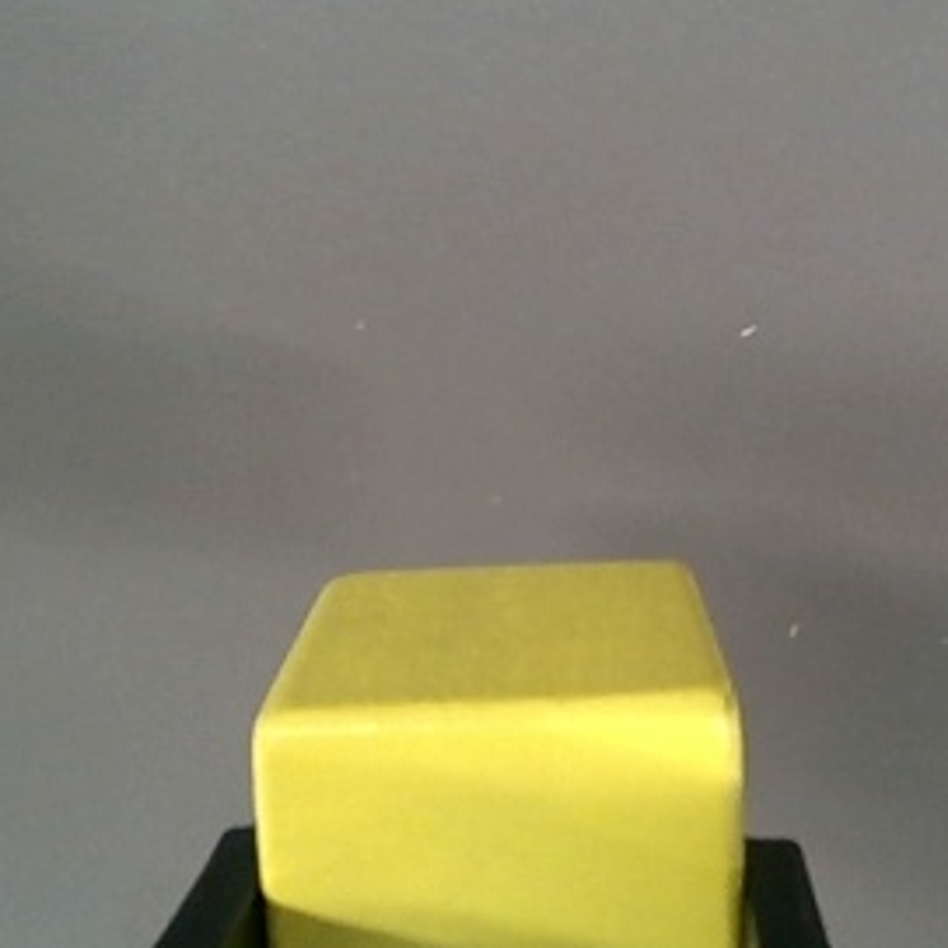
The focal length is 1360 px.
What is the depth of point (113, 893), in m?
0.364
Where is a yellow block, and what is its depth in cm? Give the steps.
Position in the image: (498, 753)
Edge pixels: (259, 863), (741, 835)
Size in the image = √((741 − 259)² + (863 − 835)²) = 483 px
True size ≈ 5.1 cm
Depth = focal length × true size ÷ size in the image = 1360 × 5.1 ÷ 483 = 14.4 cm
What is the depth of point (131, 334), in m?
0.320
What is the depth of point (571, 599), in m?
0.174
